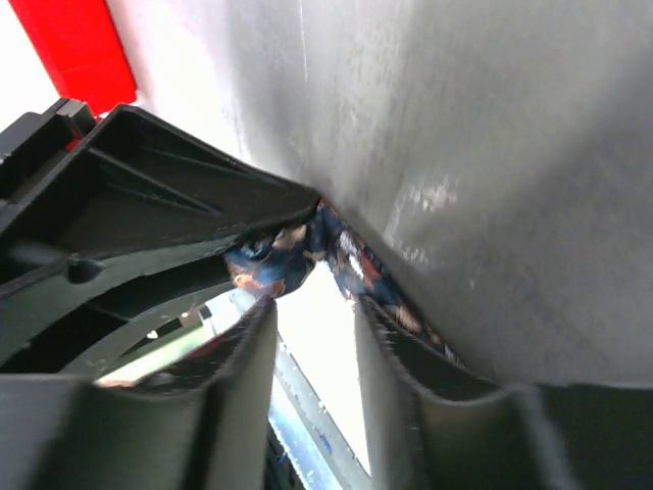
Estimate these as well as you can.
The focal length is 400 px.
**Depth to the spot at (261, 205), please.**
141 millimetres

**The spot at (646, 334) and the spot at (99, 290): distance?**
140 millimetres

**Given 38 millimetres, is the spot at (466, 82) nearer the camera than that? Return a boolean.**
False

